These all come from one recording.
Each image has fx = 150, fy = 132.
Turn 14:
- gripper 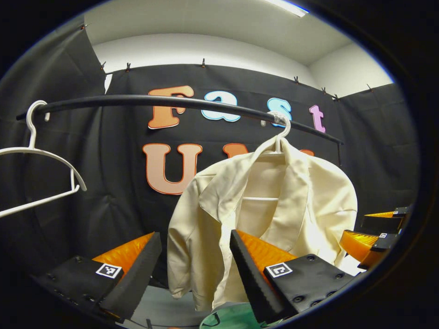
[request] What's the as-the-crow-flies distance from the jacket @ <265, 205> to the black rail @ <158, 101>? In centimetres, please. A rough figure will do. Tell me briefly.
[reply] Around 27 cm.
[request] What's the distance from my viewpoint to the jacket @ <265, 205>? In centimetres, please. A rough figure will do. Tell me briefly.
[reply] Maybe 27 cm.
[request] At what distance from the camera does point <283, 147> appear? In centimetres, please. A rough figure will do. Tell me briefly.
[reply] Around 27 cm.
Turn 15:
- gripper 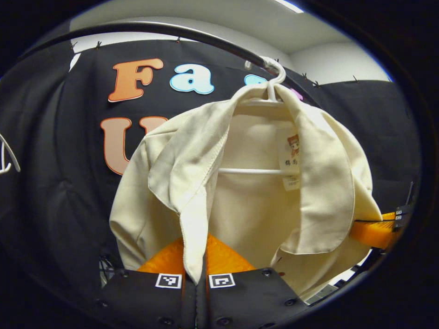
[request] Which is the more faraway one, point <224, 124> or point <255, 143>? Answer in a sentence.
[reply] Point <255, 143> sits farther back.
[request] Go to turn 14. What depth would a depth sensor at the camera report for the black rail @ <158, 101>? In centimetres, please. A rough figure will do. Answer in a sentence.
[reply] It's about 18 cm away.
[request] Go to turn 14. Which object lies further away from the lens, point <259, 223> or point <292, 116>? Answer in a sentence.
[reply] Point <292, 116> is deeper.
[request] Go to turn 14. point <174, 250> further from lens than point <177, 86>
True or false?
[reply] False.
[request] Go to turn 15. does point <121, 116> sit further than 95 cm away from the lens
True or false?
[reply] False.
